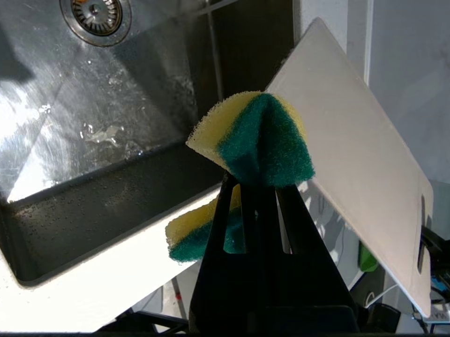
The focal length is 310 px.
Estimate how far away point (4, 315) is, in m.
0.301
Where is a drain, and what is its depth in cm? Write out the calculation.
Pixel: (97, 18)
Edge pixels: (67, 23), (130, 23)
Span in pixels = 130 - 67 = 63 px
Physical span ≈ 10.3 cm
Depth = focal length × physical span / span in pixels = 310 × 10.3 / 63 = 50.7 cm
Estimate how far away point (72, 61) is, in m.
0.488
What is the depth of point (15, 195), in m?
0.468
